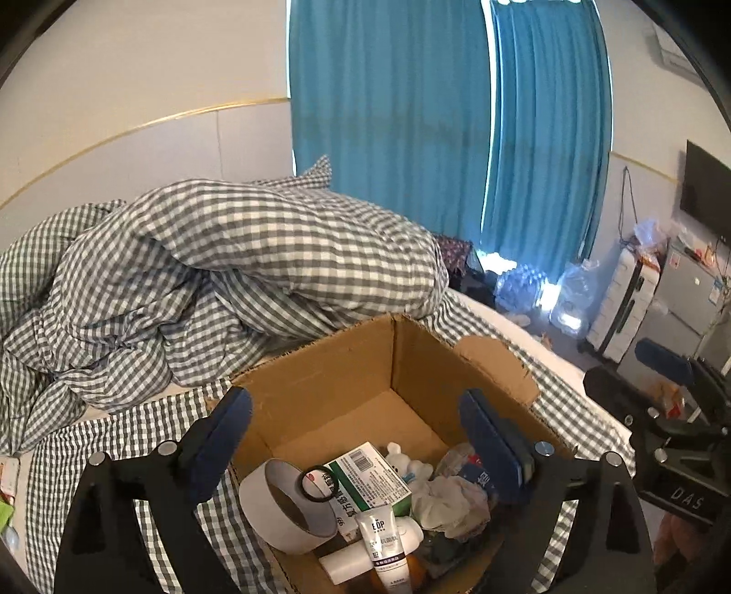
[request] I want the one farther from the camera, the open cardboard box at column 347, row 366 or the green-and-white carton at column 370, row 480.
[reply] the open cardboard box
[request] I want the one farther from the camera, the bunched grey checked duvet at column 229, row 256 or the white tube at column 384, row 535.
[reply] the bunched grey checked duvet
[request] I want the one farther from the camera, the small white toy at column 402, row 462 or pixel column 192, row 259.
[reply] pixel column 192, row 259
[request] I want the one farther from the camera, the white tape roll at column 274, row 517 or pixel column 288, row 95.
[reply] pixel column 288, row 95
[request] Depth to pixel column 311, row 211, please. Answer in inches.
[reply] around 13.5 inches
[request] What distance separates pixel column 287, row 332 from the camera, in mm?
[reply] around 394 millimetres
